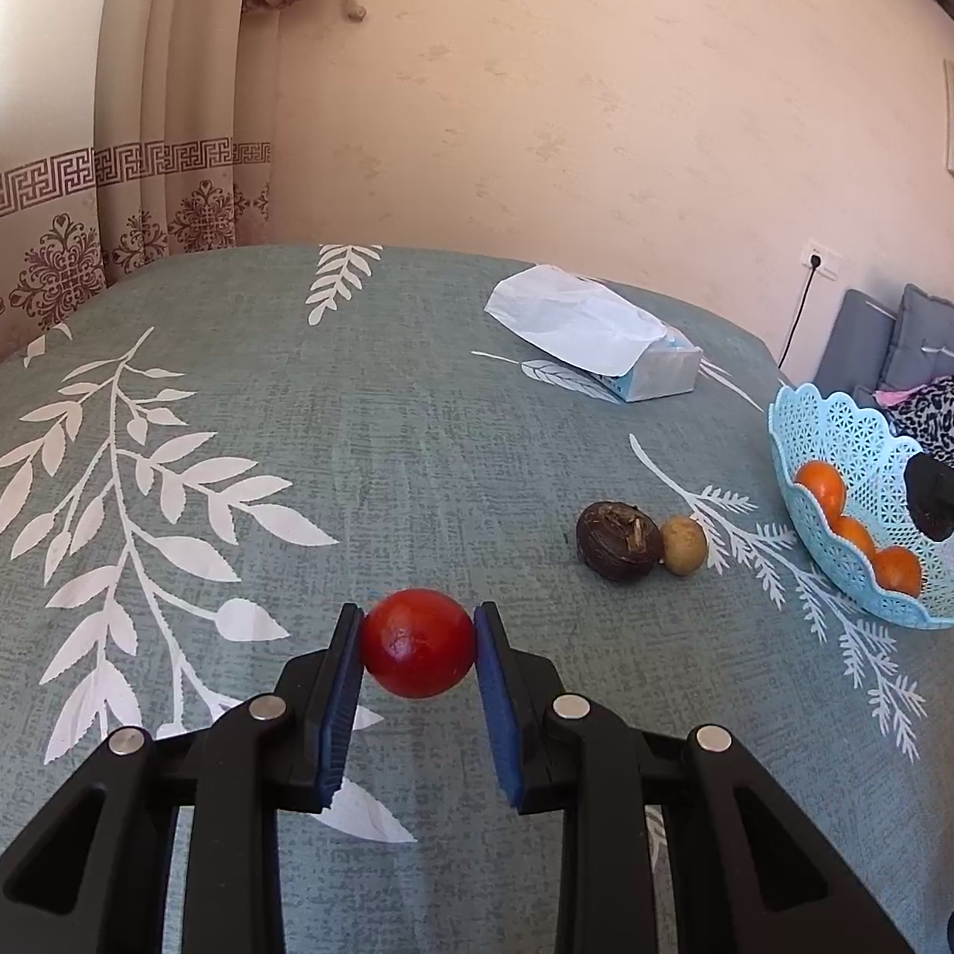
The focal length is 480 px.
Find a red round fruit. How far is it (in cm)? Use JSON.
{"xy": [417, 642], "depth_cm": 10.6}
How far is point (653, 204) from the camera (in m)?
0.900
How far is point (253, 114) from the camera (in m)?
0.725
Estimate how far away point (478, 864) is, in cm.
10.8
